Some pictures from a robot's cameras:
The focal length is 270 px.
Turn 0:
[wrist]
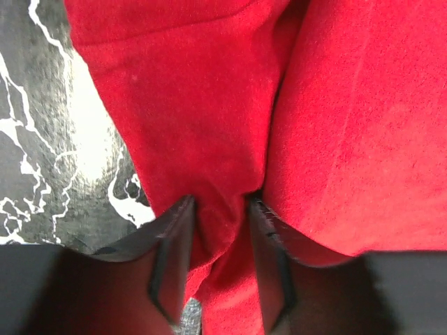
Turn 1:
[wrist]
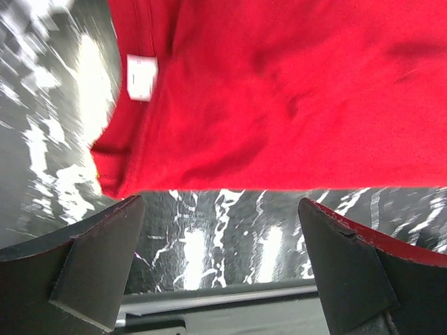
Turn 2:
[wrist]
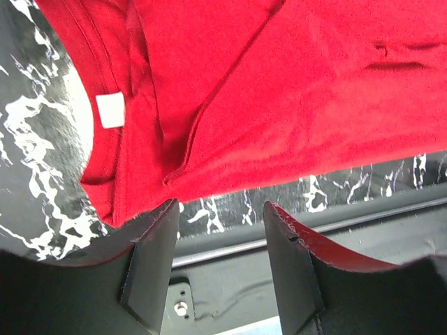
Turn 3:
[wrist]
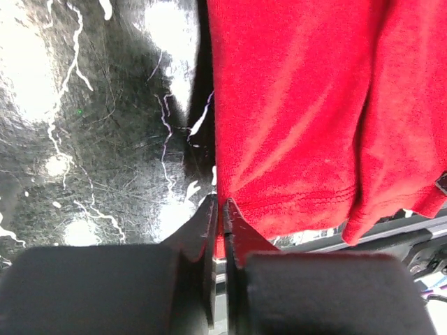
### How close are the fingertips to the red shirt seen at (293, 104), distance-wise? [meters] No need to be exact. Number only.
0.07

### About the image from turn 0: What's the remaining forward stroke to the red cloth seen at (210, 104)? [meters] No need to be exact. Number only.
0.02

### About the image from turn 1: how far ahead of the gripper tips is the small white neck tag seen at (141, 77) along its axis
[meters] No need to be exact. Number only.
0.10

